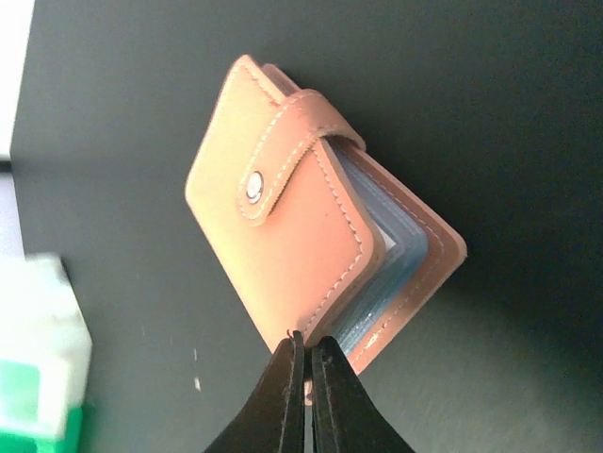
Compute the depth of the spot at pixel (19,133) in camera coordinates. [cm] 62.2 cm
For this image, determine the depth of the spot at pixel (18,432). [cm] 37.1 cm
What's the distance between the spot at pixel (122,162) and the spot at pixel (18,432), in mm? 313 mm
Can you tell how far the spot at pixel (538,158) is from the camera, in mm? 83 mm
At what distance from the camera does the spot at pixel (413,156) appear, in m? 0.106 m
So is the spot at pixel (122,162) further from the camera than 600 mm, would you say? No
